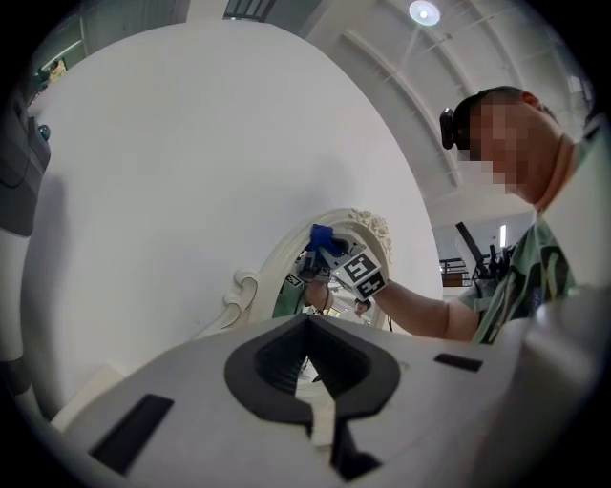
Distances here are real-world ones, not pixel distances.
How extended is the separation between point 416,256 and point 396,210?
0.373 metres

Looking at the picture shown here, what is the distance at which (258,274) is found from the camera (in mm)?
296

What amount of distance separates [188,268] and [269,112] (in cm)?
55.6

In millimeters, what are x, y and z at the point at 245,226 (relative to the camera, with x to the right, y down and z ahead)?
(-139, -40, 316)

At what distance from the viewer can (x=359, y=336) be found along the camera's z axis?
7.2 cm

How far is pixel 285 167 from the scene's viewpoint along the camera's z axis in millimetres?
394

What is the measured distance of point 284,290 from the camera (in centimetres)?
34.5

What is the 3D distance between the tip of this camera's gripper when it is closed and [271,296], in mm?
215

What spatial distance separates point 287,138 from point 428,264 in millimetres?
1336

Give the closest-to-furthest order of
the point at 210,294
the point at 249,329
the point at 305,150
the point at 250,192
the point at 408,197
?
the point at 249,329, the point at 210,294, the point at 250,192, the point at 305,150, the point at 408,197

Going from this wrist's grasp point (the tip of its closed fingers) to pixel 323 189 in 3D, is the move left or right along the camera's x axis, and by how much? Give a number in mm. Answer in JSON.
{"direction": "right", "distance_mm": 47}

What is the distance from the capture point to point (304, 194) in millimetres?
409

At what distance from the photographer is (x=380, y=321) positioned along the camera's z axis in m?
0.513

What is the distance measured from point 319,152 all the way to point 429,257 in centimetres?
125.7

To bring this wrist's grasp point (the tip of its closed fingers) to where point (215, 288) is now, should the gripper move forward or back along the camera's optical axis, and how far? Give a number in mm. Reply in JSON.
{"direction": "forward", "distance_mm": 155}

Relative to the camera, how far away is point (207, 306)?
0.251m

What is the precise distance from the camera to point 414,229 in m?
0.890

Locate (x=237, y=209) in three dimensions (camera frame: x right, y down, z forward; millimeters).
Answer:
(-161, -81, 312)

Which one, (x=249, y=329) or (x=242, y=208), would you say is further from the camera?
(x=242, y=208)

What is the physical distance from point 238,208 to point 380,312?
63.7 cm

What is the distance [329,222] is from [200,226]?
0.330m

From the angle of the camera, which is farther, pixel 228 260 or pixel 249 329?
pixel 228 260

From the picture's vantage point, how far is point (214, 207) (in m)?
0.288

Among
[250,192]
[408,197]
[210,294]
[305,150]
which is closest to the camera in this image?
[210,294]

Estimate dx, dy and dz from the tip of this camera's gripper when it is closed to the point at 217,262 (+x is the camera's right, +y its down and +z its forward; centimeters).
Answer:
(-19.7, -1.4, 16.6)

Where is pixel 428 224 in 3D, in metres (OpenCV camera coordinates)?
(1.208, -0.193, 1.180)

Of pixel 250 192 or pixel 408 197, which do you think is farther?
pixel 408 197
